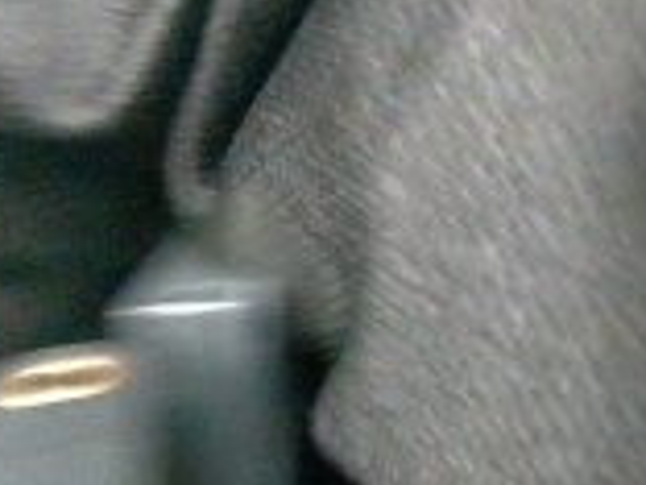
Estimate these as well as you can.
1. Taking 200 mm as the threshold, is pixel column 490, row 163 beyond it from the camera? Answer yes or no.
No
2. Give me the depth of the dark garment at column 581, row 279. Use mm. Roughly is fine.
81
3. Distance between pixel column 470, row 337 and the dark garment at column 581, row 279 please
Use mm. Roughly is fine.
13
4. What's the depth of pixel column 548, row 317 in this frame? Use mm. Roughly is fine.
82
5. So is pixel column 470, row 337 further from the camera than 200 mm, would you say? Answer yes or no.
No
